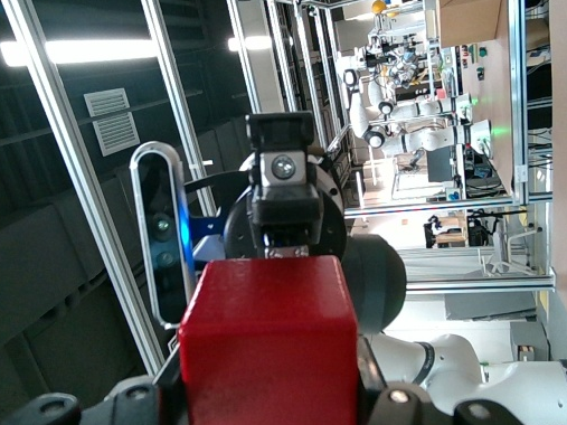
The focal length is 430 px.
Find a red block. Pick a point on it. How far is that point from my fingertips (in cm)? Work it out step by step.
Where the fingertips would meet: pixel (279, 356), depth ≈ 16.4 cm
Red block: pixel (268, 328), depth ≈ 12.0 cm
Ahead = object depth − fingertip depth = 12.0 − 16.4 = -4.4 cm
Right of the fingertips ≈ 0.0 cm
Down from the fingertips ≈ -2.4 cm
Total distance = √(ahead² + right² + down²) = √((-4.4)² + 0.0² + (-2.4)²) = 5.0 cm
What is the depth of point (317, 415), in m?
0.12
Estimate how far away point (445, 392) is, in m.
0.80
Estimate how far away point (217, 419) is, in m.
0.12
